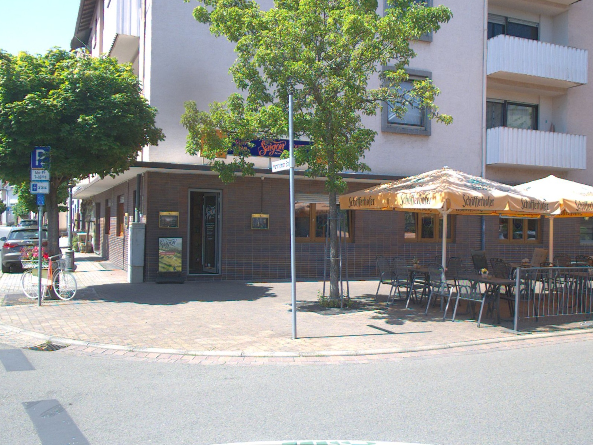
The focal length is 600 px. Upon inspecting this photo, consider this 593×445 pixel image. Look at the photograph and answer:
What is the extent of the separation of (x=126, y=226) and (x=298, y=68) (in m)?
10.9

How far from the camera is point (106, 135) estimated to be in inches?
475

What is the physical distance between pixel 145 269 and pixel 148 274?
0.24 metres

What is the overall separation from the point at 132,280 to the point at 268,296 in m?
4.22

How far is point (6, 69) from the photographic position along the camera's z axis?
36.4 feet

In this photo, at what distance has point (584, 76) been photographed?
20441 mm

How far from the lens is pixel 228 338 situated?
8.82 meters

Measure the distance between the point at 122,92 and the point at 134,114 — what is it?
0.50m

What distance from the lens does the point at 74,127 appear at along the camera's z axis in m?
11.7

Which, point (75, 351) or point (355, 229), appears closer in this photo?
point (75, 351)

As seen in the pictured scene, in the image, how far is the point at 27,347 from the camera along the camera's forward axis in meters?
8.73

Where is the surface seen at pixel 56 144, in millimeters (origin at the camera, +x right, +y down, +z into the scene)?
(-4746, -1477, 11830)

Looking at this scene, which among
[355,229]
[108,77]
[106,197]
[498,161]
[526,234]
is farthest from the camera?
[106,197]

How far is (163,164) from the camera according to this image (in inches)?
581

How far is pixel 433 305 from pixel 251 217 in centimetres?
603

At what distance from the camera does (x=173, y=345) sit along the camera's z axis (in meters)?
8.45

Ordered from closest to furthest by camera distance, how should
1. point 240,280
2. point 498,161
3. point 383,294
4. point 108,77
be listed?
point 108,77 < point 383,294 < point 240,280 < point 498,161

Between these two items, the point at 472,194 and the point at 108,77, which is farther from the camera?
the point at 108,77

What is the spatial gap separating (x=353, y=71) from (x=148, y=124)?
15.2ft

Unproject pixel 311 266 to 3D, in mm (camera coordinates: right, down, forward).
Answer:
(424, 1195, 17192)

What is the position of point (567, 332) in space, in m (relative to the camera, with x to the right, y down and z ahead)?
(4.50, 1.74, 9.96)

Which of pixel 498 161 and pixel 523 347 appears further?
pixel 498 161

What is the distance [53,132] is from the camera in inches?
457
